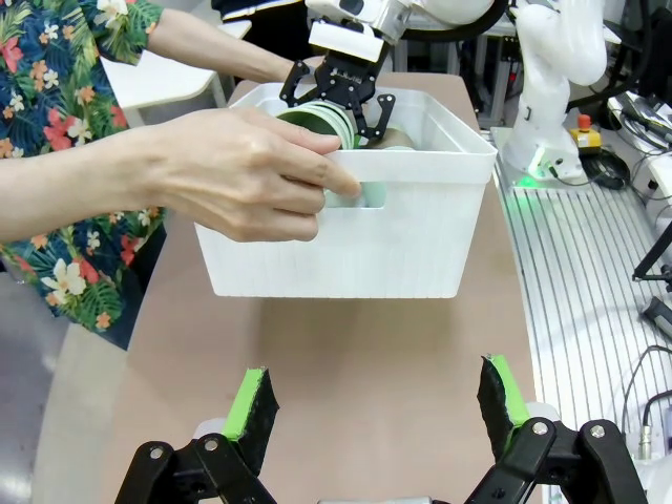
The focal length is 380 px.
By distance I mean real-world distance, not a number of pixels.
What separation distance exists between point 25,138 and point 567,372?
924 mm

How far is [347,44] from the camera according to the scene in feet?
1.157

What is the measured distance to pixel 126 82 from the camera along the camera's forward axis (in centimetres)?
112.2

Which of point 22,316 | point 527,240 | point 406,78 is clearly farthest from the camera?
point 22,316

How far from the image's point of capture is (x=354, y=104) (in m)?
0.447

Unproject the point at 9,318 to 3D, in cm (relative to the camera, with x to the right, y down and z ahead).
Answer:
(-195.9, 35.5, 165.4)

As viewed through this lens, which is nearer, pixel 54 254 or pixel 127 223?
pixel 54 254

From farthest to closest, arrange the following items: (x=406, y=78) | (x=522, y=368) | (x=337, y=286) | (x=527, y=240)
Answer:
(x=406, y=78)
(x=527, y=240)
(x=522, y=368)
(x=337, y=286)

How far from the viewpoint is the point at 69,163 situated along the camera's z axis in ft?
0.706

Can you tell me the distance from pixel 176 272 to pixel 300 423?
32.9 cm

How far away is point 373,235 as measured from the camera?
329mm

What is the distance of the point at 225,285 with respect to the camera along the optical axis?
38.5 centimetres

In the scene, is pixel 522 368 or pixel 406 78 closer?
pixel 522 368

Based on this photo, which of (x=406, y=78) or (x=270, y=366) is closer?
(x=270, y=366)

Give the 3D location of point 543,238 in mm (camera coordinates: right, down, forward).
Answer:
(447, -44, 745)

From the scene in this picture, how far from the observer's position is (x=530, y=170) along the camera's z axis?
2.741 ft

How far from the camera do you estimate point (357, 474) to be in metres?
0.409

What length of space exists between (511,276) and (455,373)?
0.603 feet

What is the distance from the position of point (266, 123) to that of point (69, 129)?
15.81 inches

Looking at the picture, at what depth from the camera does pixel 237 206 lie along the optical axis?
0.732 feet

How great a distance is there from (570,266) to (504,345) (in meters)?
0.356

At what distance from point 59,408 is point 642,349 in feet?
6.964

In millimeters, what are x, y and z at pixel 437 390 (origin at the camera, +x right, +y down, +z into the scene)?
(129, 169, 462)
